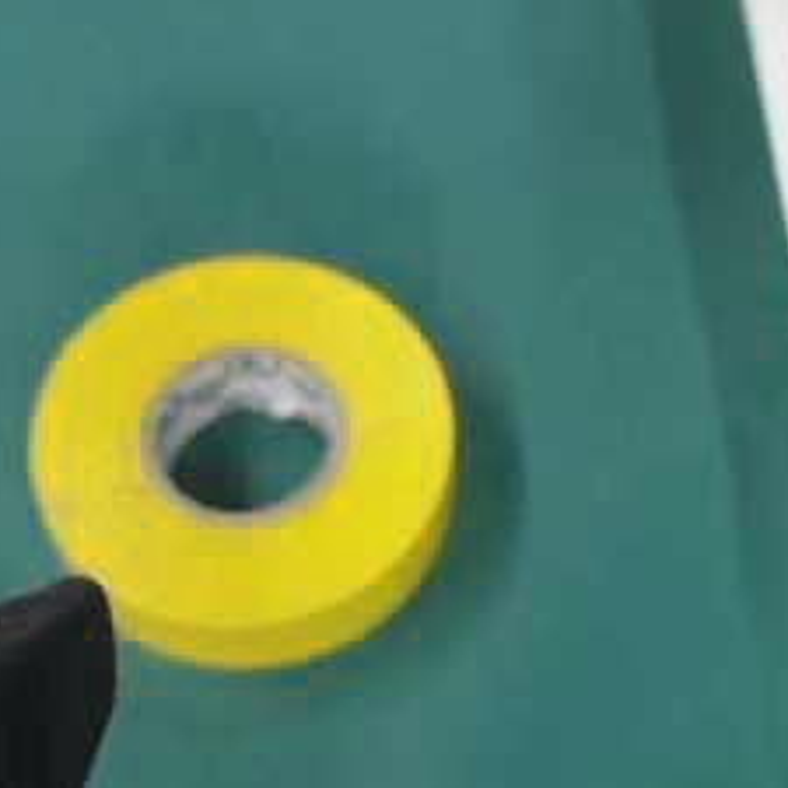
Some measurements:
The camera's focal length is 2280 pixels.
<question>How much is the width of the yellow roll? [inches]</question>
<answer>2.9 in</answer>
